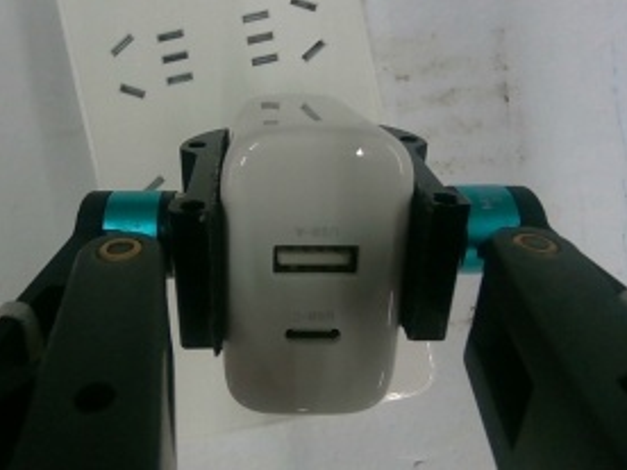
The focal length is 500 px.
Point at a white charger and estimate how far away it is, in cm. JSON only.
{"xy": [316, 169], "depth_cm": 8.6}
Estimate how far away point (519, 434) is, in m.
0.065
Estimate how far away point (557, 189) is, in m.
0.171
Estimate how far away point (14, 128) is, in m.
0.174
